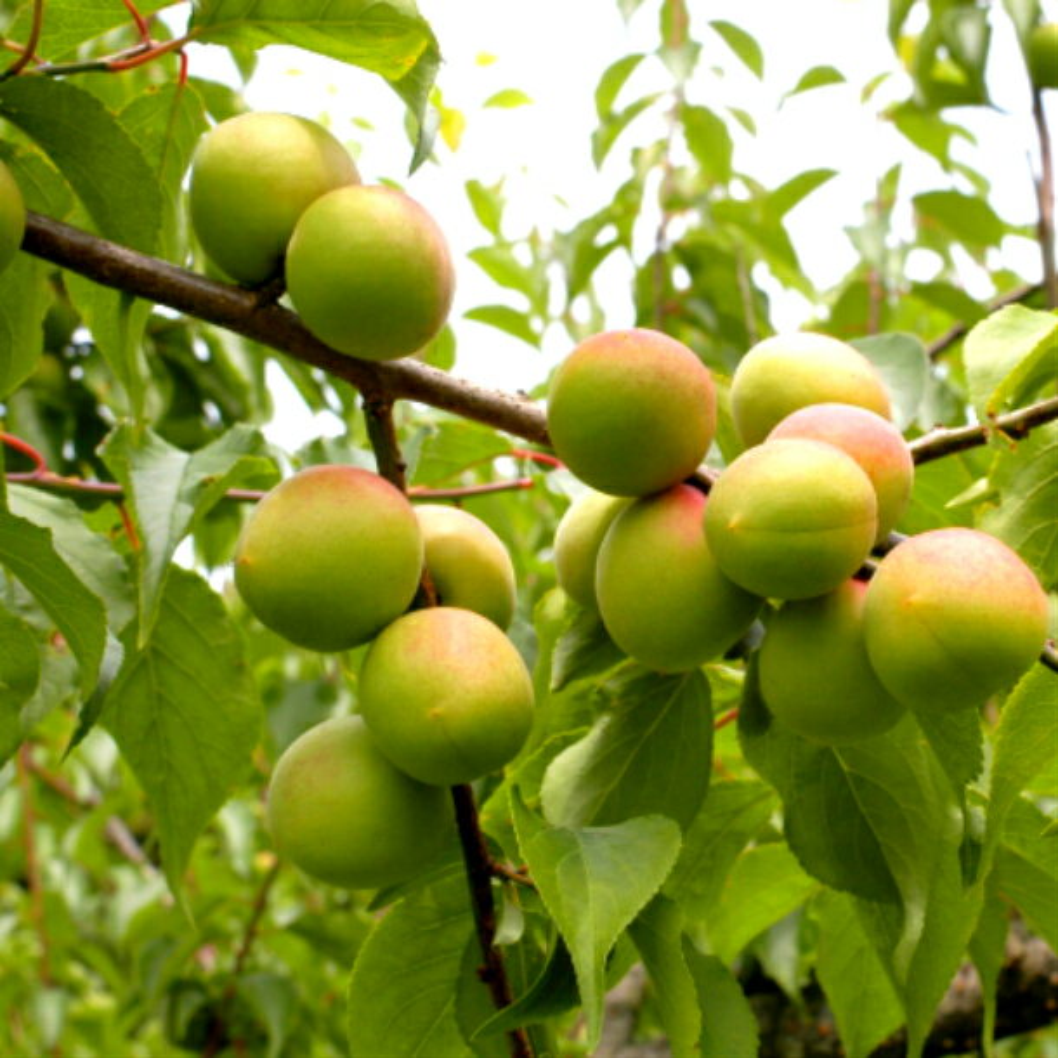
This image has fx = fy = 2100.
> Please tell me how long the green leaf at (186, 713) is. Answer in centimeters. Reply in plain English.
Around 8.0 centimetres long.
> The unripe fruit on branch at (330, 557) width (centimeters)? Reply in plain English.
It's about 4.0 centimetres across.
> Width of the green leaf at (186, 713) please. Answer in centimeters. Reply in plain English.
Around 3.8 centimetres across.
